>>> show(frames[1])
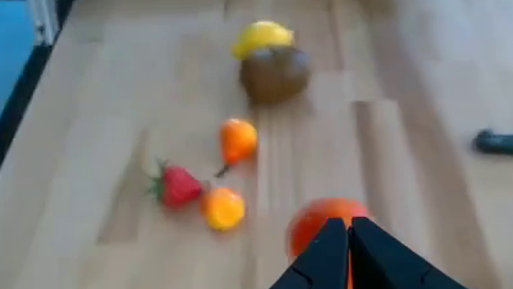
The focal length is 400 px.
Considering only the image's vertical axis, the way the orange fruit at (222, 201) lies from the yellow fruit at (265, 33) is down.
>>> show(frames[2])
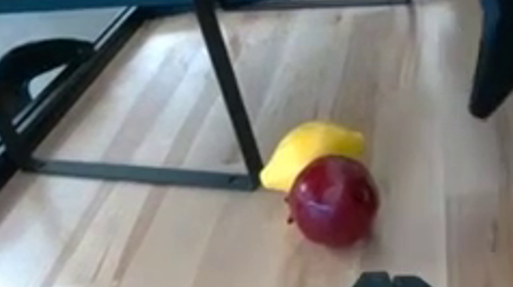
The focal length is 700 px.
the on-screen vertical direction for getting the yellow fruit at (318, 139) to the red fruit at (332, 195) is down
